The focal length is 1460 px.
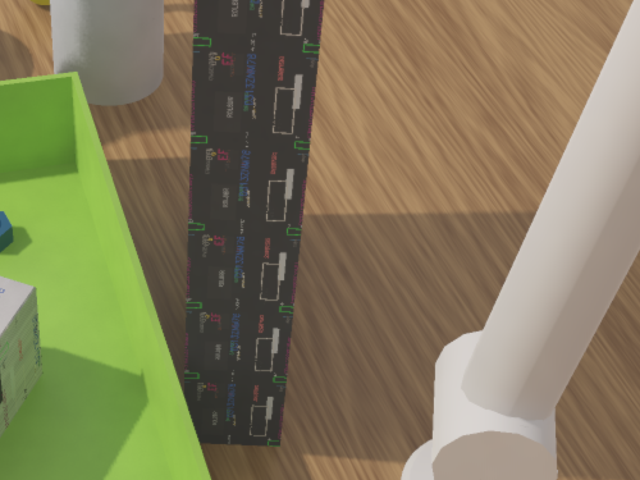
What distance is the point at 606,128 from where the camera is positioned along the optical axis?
58.4 cm

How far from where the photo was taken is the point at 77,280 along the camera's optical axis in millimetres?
903

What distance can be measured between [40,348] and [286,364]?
151mm

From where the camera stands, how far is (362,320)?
2.961 ft

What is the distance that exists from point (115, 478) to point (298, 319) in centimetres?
16.3

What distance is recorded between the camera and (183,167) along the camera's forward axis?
3.259 ft

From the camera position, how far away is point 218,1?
2.029ft

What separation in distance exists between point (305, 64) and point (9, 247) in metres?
0.35

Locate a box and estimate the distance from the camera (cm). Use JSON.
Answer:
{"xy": [247, 184], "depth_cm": 68.9}

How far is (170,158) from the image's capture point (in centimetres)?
99.9

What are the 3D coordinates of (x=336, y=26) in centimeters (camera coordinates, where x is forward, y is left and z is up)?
(112.8, -1.2, 16.5)

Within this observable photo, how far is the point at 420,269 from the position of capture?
94.0cm

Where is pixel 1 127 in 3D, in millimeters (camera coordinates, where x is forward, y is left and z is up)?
(944, 205, 73)

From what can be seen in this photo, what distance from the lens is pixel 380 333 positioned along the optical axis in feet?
2.94
